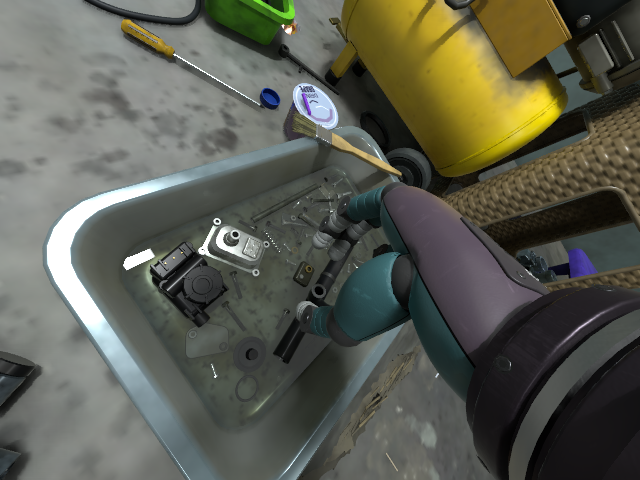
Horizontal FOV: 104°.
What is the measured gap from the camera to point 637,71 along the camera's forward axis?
0.313 meters

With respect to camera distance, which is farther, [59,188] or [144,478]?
[59,188]

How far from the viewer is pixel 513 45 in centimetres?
34.7

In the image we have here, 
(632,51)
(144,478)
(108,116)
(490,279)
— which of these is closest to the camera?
(490,279)

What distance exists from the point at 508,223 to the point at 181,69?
0.790 meters

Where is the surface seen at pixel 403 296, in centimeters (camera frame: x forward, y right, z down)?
(9.4, 3.1, 2.1)

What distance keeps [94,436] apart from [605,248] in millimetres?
1675

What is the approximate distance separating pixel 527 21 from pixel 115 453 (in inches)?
25.82

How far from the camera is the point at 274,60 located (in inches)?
18.31

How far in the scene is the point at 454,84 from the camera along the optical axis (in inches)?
15.25

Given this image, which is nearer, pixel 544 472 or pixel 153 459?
pixel 544 472

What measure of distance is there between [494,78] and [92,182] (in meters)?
0.537

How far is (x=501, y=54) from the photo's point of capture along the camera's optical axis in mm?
358

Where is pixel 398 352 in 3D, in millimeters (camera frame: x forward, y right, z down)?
(391, 123, 176)

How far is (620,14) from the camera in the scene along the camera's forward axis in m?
0.298

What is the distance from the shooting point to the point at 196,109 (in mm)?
348

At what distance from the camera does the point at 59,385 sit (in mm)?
205

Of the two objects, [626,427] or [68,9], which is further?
[68,9]

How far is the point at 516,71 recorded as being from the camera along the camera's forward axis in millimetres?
359

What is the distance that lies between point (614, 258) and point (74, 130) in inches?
68.59

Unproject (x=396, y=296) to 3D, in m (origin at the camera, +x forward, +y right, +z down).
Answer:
(0.096, 0.029, 0.022)

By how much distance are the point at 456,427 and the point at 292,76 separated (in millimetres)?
708

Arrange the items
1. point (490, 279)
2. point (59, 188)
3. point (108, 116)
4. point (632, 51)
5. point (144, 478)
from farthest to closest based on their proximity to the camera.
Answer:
point (632, 51), point (108, 116), point (59, 188), point (144, 478), point (490, 279)
